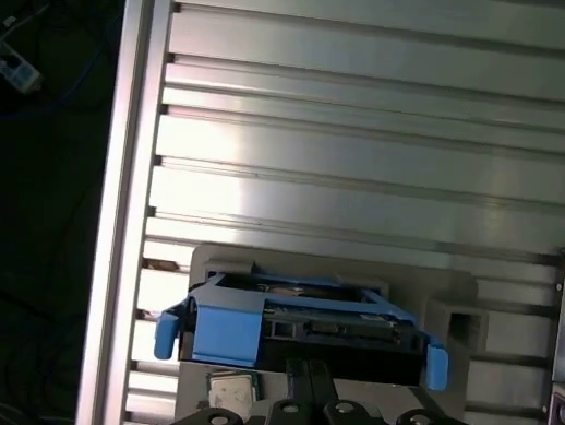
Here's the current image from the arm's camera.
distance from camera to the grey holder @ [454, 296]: 32.8 cm
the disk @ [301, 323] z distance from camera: 17.6 cm
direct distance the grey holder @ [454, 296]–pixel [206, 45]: 27.1 cm
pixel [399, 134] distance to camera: 33.4 cm
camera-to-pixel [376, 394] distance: 31.4 cm
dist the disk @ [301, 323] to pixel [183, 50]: 24.6 cm
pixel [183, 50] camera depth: 33.3 cm
